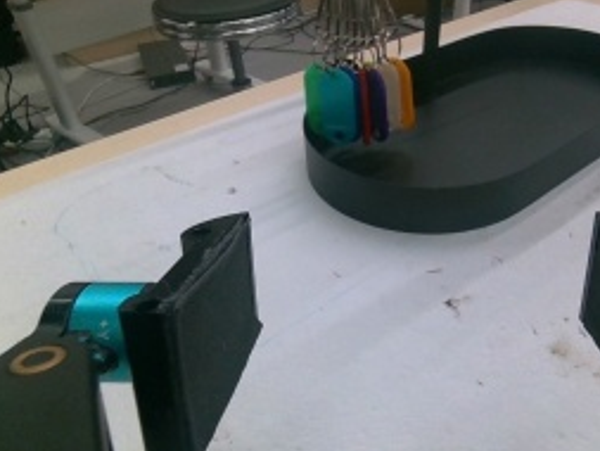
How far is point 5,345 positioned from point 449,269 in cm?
20.5

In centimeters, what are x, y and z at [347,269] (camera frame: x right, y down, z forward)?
(2.5, 2.2, 25.7)

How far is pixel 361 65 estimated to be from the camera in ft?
0.971

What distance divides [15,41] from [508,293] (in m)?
2.571

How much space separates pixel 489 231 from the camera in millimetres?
267

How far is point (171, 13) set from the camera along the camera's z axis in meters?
1.090

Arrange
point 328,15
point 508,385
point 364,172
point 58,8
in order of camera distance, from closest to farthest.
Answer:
1. point 508,385
2. point 328,15
3. point 364,172
4. point 58,8

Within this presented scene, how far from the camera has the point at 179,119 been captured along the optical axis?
438 mm

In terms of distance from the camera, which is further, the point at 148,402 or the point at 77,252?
the point at 77,252

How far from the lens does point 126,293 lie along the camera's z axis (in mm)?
86

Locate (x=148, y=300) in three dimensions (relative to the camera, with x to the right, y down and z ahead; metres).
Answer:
(-0.021, 0.011, 0.077)

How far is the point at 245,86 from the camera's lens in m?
1.281

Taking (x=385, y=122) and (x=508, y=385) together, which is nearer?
(x=508, y=385)

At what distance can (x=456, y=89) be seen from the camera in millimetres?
409

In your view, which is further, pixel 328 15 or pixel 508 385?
pixel 328 15

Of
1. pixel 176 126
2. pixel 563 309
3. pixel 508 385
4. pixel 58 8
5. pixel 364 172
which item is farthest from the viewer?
pixel 58 8

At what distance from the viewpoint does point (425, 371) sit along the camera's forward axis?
0.204 metres

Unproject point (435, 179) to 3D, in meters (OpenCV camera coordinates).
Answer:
(0.084, -0.029, 0.311)

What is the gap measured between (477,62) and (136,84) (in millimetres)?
1925

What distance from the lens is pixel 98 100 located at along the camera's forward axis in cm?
204.6

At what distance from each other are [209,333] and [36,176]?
0.321m

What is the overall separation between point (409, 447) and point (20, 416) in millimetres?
150

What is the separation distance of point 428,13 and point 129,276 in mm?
267
